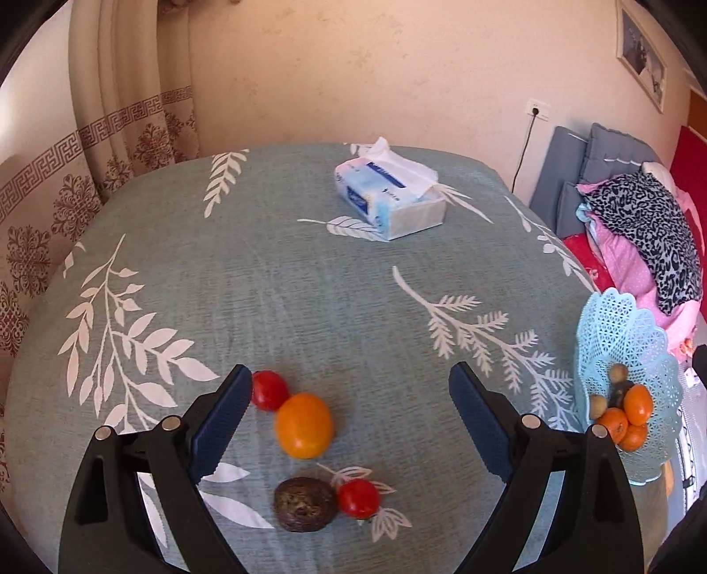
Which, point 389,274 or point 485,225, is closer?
point 389,274

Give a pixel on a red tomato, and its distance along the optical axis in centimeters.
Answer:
(270, 390), 16.7 centimeters

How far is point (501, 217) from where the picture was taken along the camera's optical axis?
0.36 m

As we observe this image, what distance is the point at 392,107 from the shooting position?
0.88m

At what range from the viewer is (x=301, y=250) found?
0.920 feet

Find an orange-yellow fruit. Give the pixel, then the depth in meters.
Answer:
[304, 425], 0.146 meters

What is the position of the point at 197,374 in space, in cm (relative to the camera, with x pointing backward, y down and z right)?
(-18.5, 6.6, -12.1)

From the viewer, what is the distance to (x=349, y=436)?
0.17 metres

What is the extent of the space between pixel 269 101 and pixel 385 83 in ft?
1.43

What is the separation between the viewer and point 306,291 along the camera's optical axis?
248mm

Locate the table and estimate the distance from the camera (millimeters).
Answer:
(265, 287), 246 millimeters

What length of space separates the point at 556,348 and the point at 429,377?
155mm

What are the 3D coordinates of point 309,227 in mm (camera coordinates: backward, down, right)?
(-305, -74, -47)

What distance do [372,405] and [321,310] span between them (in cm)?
9.4

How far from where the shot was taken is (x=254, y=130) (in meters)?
0.85

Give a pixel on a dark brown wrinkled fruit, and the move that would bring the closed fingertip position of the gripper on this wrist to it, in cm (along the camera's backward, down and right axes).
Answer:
(304, 504), offset (1.2, 8.5, -2.6)

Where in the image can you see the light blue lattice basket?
(628, 327)

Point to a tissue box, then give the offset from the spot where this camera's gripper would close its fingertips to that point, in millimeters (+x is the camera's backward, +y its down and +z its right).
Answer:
(389, 201), offset (-145, -130, 42)

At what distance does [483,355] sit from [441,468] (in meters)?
0.10

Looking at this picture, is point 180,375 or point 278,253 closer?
point 180,375

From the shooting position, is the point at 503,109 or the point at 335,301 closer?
the point at 335,301

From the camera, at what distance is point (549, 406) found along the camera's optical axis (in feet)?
0.59

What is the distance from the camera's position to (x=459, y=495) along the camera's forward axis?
13.8 cm
